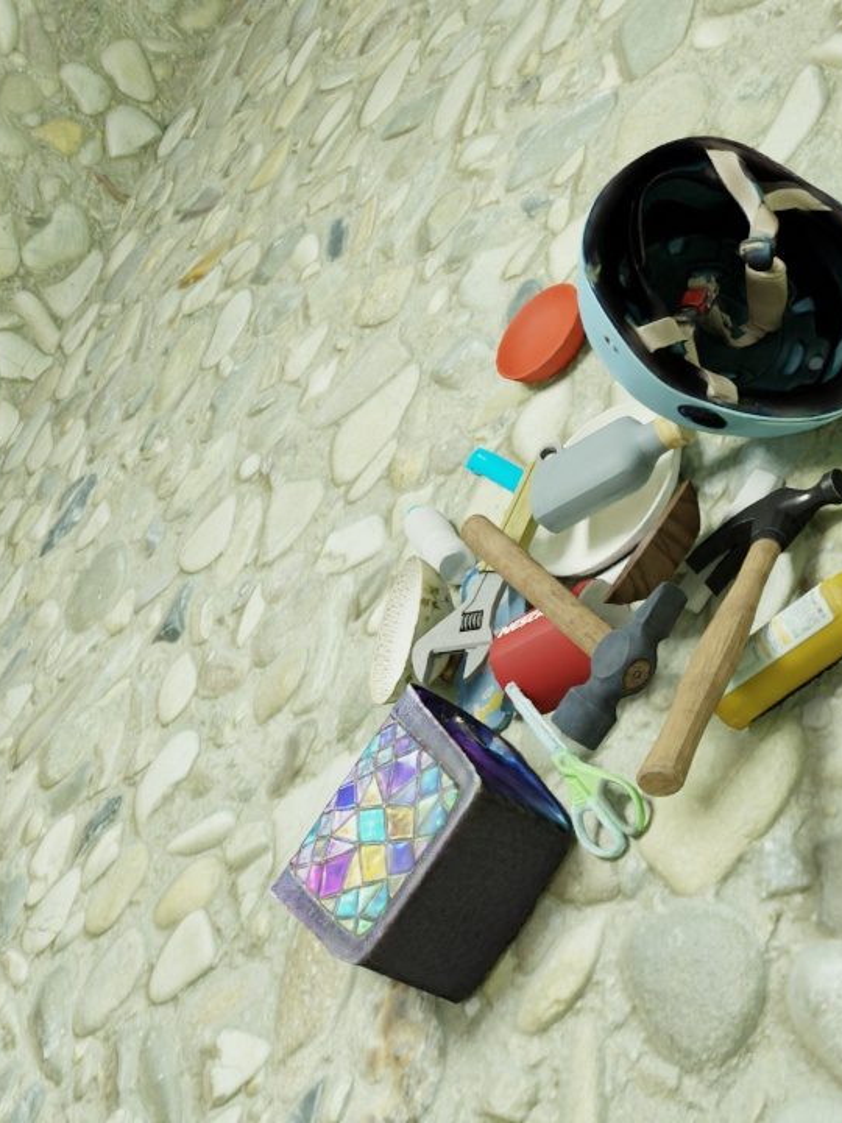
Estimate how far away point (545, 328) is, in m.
1.50
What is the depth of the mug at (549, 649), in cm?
119.4
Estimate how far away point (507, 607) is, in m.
1.29
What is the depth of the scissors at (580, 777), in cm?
111.8
